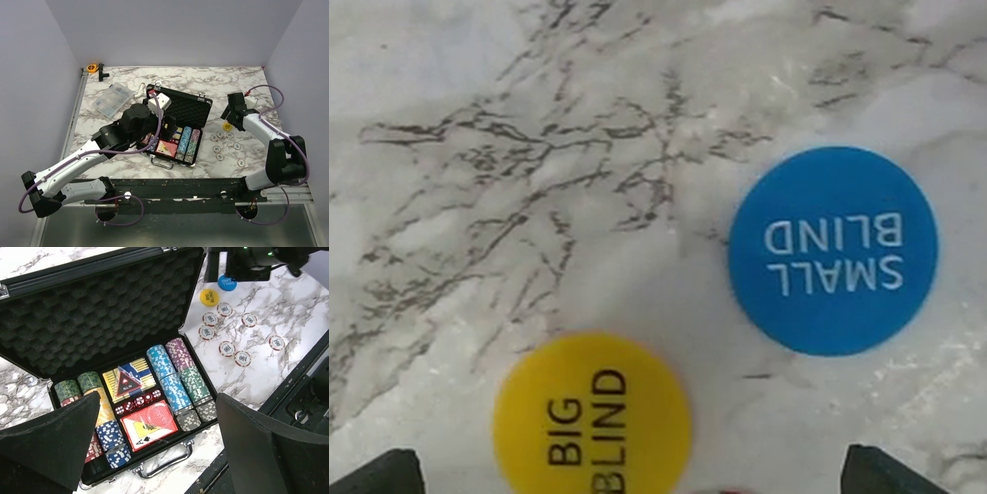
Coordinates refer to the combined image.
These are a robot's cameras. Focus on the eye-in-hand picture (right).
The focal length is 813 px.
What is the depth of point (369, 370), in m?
0.207
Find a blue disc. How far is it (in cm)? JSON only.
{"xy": [833, 249], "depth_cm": 19.4}
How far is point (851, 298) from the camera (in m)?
0.196
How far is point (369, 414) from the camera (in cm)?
20.9
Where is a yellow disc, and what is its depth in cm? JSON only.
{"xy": [592, 428], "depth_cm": 20.5}
